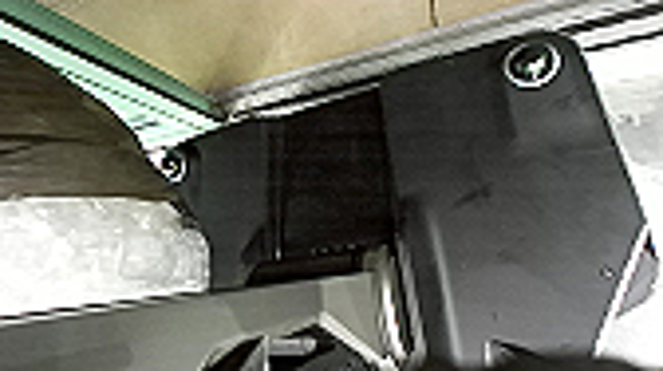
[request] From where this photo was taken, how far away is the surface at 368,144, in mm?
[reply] It's about 482 mm away.
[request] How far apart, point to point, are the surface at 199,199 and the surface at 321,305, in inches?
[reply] Straight line: 15 in.
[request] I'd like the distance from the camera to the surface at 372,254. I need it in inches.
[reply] It's roughly 15 in from the lens.
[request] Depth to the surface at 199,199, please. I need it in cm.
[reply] Looks like 58 cm.
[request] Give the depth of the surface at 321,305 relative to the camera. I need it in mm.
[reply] Roughly 271 mm.
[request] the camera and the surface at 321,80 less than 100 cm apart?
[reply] Yes.
